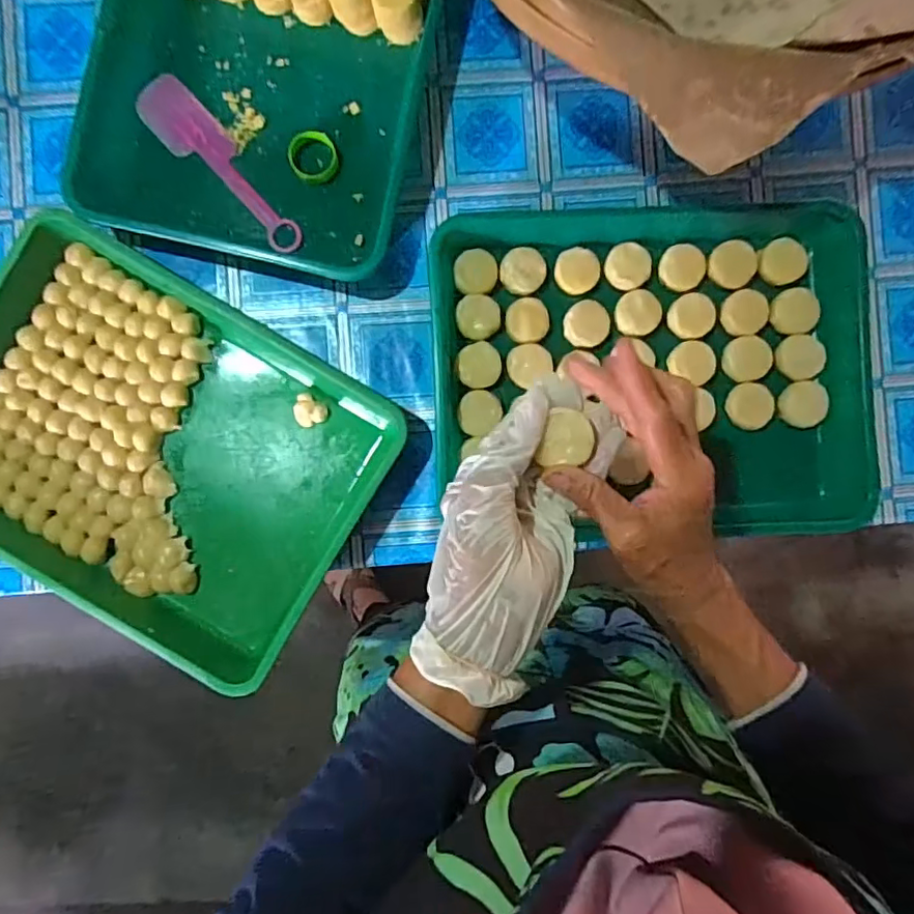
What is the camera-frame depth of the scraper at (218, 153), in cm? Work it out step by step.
Edge pixels: (146, 85), (298, 248)
Real size parallel to the image plane: about 20.0 cm
Size in the image = sqrt((298 - 146)^2 + (248 - 85)^2) = 223 px
Focal length: about 600 px
Distance = focal length * real size / size in the image = 600 * 20.0 / 223 = 53.8 cm
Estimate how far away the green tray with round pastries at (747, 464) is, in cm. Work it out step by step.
Edge pixels: (434, 366), (872, 369)
Real size parallel to the image plane: about 38.2 cm
Size in the image = sqrt((872 - 434)^2 + (369 - 366)^2) = 438 px
Distance = focal length * real size / size in the image = 600 * 38.2 / 438 = 52.3 cm
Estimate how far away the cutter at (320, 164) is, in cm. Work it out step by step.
Edge pixels: (313, 129), (313, 184)
Real size parallel to the image plane: about 4.9 cm
Size in the image = 184 - 129 = 55 px
Distance = focal length * real size / size in the image = 600 * 4.9 / 55 = 53.5 cm
